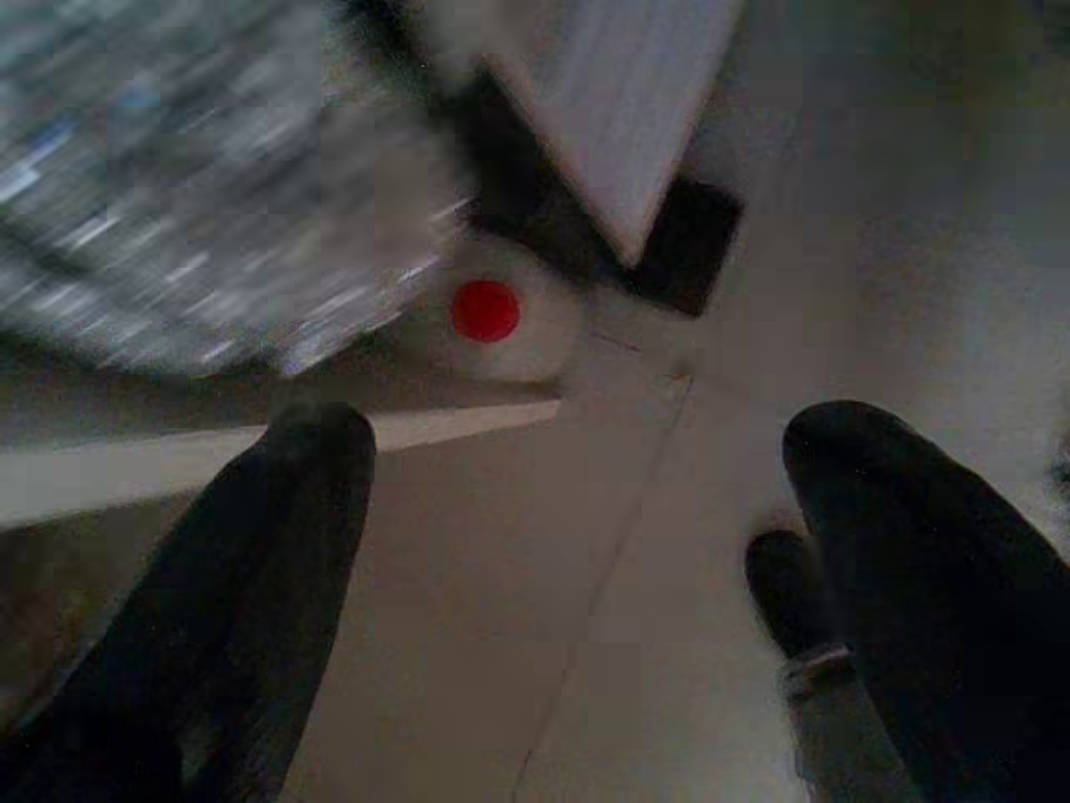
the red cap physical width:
2.0 inches.
